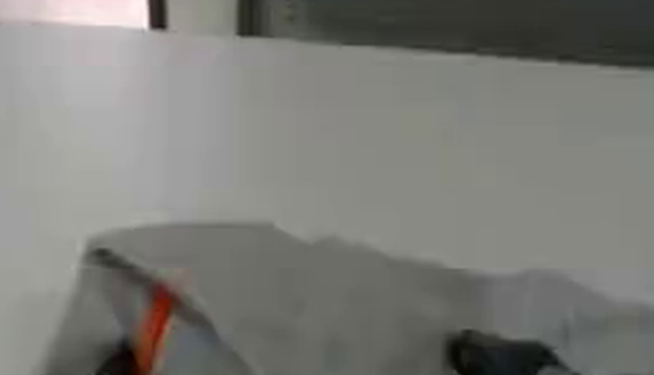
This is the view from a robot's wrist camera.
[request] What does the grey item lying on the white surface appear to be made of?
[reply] Fabric
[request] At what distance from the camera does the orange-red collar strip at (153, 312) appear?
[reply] The depth of the orange-red collar strip at (153, 312) is 23.4 centimetres.
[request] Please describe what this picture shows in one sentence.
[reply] A blurry view shows a grey cloth with an orange-red strip lying on a white surface, with dark objects at the lower edge of the picture.
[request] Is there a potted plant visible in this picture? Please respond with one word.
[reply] No
